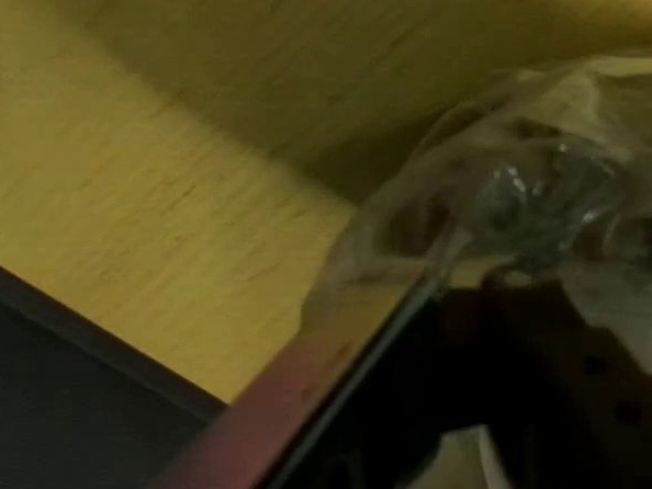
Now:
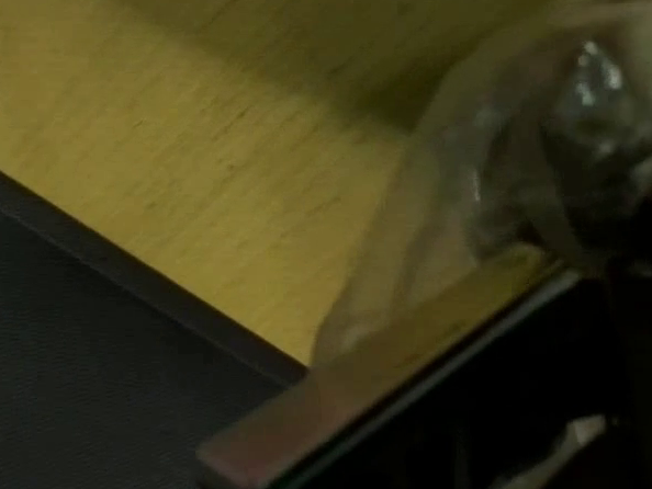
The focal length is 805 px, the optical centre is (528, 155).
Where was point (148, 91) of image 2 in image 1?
[102, 171]
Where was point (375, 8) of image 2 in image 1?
[309, 99]
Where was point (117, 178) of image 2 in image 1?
[73, 248]
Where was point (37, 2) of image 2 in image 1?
[0, 94]
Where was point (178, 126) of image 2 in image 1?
[129, 202]
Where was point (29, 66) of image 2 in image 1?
out of view
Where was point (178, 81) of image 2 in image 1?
[129, 162]
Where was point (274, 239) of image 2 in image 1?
[220, 302]
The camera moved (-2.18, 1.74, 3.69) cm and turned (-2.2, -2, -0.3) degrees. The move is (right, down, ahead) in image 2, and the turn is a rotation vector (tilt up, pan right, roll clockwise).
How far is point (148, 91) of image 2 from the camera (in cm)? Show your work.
Match in image 1: (102, 171)
Lens distortion: small
With the camera's turn undone = (102, 171) rotated by (2.2, 2, 0.3) degrees = (137, 138)
Parallax in y = 138 − 91 = 47 px
Pixels from centre = 138 − 155 = -17 px
Depth = (focal length × move down − pixels from centre × move ahead) ÷ parallax = (805 × 1.74 − (-17) × 3.69) ÷ 47 = (1400.7 − (-62.73)) ÷ 47 = 1463.43 ÷ 47 = 31.1 cm
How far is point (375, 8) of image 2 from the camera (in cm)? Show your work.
Match in image 1: (309, 99)
Lens distortion: small
With the camera's turn undone = (309, 99) rotated by (2.2, 2, 0.3) degrees = (339, 67)
Parallax in y = 67 − 8 = 59 px
Pixels from centre = 67 − 155 = -88 px
Depth = (focal length × move down − pixels from centre × move ahead) ÷ parallax = (805 × 1.74 − (-88) × 3.69) ÷ 59 = (1400.7 − (-324.72)) ÷ 59 = 1725.42 ÷ 59 = 29.2 cm
